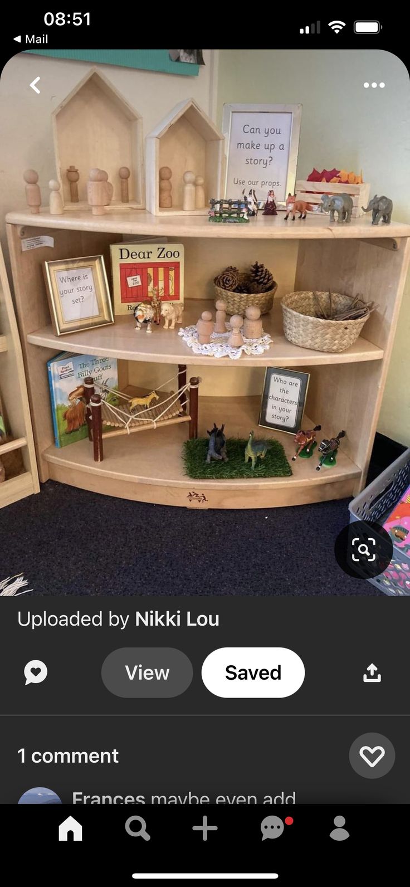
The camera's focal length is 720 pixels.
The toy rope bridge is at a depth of 1.92 m.
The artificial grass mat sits 1.88 m from the camera.
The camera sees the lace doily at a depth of 1.74 m.
